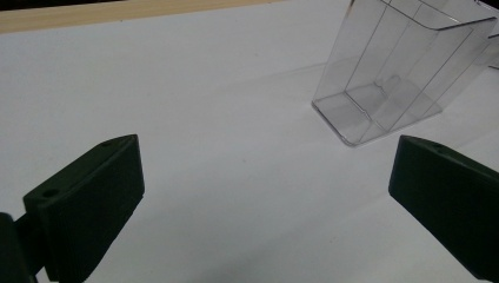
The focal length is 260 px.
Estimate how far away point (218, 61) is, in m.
0.264
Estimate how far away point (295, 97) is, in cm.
24.2
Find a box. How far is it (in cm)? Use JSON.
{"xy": [399, 71], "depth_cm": 15.6}
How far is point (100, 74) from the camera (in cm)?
23.3
